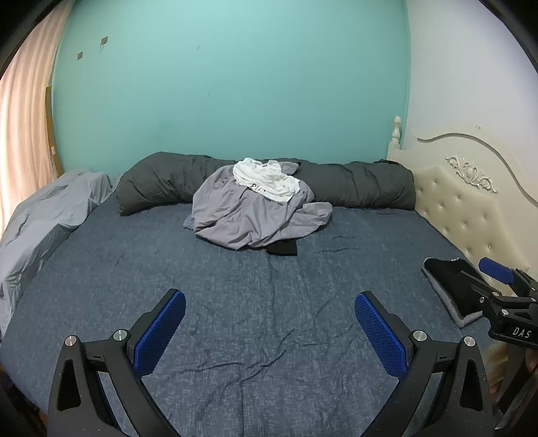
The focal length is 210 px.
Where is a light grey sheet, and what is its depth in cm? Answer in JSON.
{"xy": [230, 214], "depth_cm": 79.6}
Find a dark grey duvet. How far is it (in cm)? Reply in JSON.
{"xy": [269, 351], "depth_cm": 43.8}
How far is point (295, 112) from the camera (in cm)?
100.4
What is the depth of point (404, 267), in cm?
68.7
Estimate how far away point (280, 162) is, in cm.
104.0
